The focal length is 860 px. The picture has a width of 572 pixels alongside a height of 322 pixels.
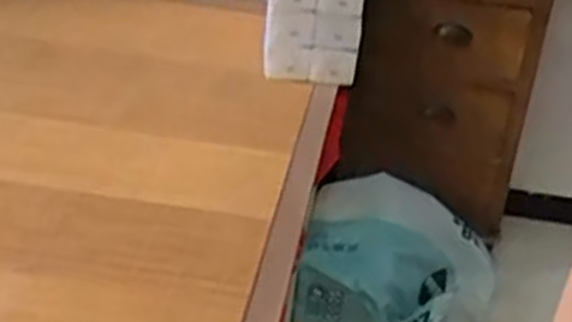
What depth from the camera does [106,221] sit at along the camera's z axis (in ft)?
4.27

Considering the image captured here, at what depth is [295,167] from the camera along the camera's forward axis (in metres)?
1.49

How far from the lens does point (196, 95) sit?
1.69m

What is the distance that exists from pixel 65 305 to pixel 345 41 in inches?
32.92

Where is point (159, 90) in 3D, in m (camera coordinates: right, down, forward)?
(-0.246, -0.137, 1.693)

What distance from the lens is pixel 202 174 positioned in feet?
4.70

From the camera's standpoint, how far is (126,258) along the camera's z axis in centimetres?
123.0

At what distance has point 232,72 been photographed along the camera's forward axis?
70.67 inches

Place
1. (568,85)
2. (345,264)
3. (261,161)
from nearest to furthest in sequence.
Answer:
(261,161), (345,264), (568,85)

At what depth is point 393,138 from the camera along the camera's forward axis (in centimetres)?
188.9

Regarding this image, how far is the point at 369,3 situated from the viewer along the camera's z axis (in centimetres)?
171.8

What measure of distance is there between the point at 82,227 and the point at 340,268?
0.61 metres

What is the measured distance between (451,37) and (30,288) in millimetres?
1013

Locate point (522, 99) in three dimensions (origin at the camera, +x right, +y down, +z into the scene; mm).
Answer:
(520, -136, 1872)

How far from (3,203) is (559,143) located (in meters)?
1.26

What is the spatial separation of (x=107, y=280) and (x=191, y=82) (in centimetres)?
63.6

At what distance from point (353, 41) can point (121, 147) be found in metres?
0.54

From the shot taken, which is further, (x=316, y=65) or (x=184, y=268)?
(x=316, y=65)

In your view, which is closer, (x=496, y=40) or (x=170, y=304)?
(x=170, y=304)

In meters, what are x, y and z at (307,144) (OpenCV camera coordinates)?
(0.038, -0.029, 1.555)

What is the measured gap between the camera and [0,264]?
4.002ft

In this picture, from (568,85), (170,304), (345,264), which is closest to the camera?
(170,304)
